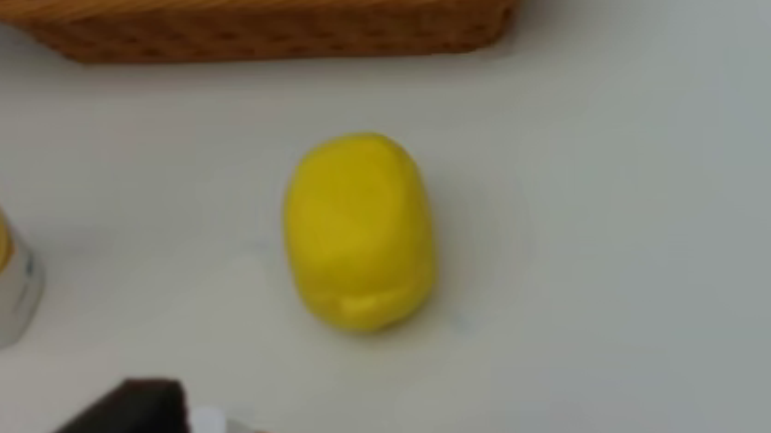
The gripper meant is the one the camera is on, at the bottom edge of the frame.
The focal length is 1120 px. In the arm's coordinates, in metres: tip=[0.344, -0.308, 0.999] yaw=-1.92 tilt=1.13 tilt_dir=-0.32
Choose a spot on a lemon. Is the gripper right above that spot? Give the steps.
Lemon: pixel (360, 229)
Where the gripper would land: below the image
Offset right in the image ~ -0.077 m
Offset up in the image ~ 0.192 m
Image right, in the arm's axes = (cos(yaw), sin(yaw)) = (cos(-1.92), sin(-1.92)) = (-0.342, -0.940)
Image up, in the arm's axes = (-sin(yaw), cos(yaw)) = (0.940, -0.342)
Move = offset right * image right + offset up * image up = -0.077 * (-0.342, -0.940) + 0.192 * (0.940, -0.342) = (0.207, 0.007) m
Goal = tip + move = (0.344, -0.308) + (0.207, 0.007) = (0.551, -0.301) m
Length of the move = sqrt(0.207**2 + 0.007**2) = 0.207 m
Lined up (within 0.02 m)? 0.207 >= 0.02, so no
